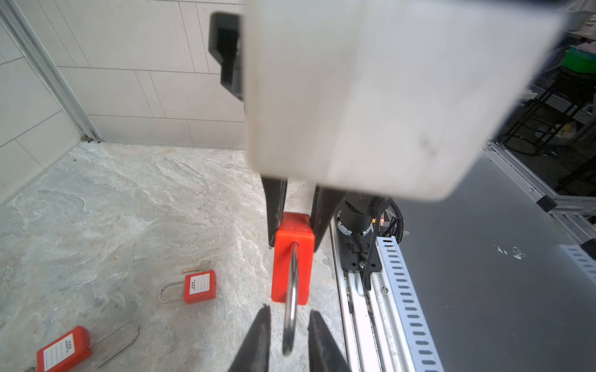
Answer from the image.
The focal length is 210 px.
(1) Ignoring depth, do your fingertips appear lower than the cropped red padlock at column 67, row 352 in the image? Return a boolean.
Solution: False
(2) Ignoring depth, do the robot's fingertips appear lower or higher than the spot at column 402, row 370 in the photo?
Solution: Higher
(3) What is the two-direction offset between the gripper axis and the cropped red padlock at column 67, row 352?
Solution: Left: 28.9 centimetres and down: 20.5 centimetres
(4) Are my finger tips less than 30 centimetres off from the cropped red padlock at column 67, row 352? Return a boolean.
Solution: False
